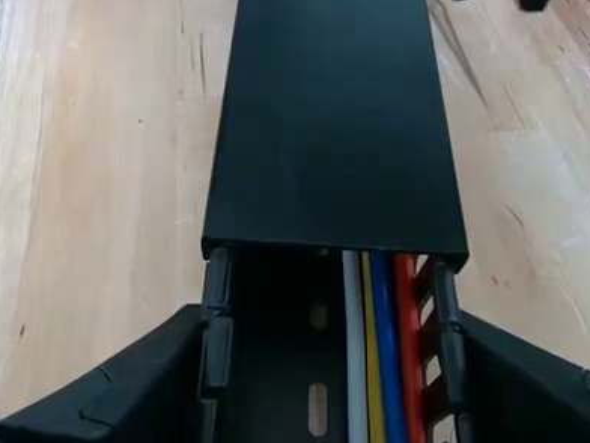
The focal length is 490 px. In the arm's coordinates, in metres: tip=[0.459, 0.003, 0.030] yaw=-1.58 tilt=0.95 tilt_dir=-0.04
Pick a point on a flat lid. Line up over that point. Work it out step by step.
Flat lid: pixel (327, 124)
Where the gripper would land: (331, 334)
Gap right in the image: about -0.002 m
Gap up in the image: about 0.033 m
Image right, in the arm's axes = (cos(yaw), sin(yaw)) = (cos(-1.58), sin(-1.58)) = (-0.009, -1.000)
Image up, in the arm's axes = (-sin(yaw), cos(yaw)) = (1.000, -0.009)
Move = gap right * image right + gap up * image up = -0.002 * (-0.009, -1.000) + 0.033 * (1.000, -0.009) = (0.033, 0.002) m
New position = tip + move = (0.459, 0.003) + (0.033, 0.002) = (0.492, 0.005) m
Length of the move = sqrt(0.033^2 + 0.002^2) = 0.033 m
Lined up already (within 0.02 m)? 0.033 >= 0.02, so no
